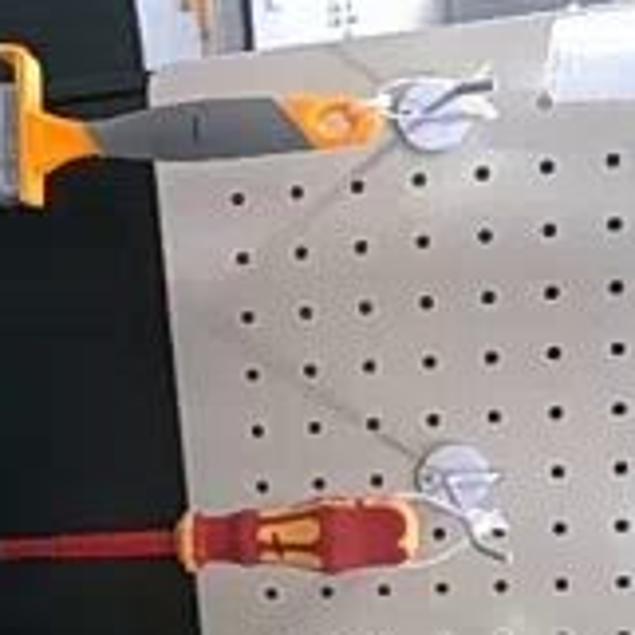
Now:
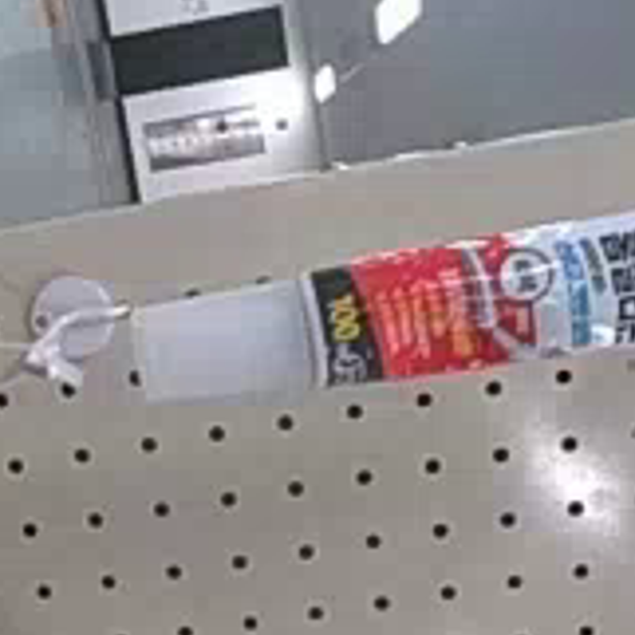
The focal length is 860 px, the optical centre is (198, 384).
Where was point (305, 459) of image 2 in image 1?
[629, 261]
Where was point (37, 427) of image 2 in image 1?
[386, 214]
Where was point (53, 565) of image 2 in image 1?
[381, 343]
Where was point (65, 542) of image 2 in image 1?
[395, 321]
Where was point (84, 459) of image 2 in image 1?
[424, 245]
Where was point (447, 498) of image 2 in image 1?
out of view
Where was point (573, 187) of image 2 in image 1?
out of view
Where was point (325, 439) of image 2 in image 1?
out of view
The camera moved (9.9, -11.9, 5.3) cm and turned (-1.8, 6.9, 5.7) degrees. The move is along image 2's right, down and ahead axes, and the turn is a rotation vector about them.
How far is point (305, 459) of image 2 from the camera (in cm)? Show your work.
Match in image 1: (629, 261)
Lens distortion: small
With the camera's turn undone = (629, 261) rotated by (1.8, -6.9, -5.7) degrees = (494, 205)
Shift in y = 205 - 459 = -254 px
Pixels from centre = 205 - 384 = -179 px
Depth = (focal length * move down - pixels from centre * move ahead) / shift = (860 * (-11.9) - (-179) * 5.3) / (-254) = (-10234 - (-948.7)) / (-254) = -9285.3 / (-254) = 36.6 cm
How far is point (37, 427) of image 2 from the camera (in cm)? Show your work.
Match in image 1: (386, 214)
Lens distortion: small
With the camera's turn undone = (386, 214) rotated by (1.8, -6.9, -5.7) degrees = (262, 176)
Shift in y = 176 - 427 = -251 px
Pixels from centre = 176 - 384 = -208 px
Depth = (focal length * move down - pixels from centre * move ahead) / shift = (860 * (-11.9) - (-208) * 5.3) / (-251) = (-10234 - (-1102.4)) / (-251) = -9131.6 / (-251) = 36.4 cm
